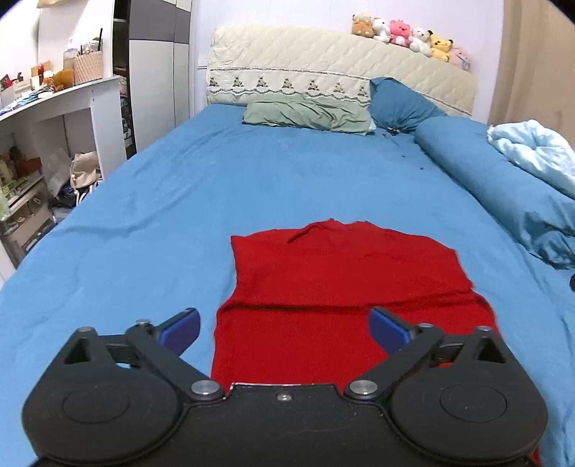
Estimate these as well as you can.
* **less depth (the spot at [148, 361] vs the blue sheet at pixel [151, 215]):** spot at [148, 361]
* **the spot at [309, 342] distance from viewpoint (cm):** 32.3
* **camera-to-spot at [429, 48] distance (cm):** 116.1
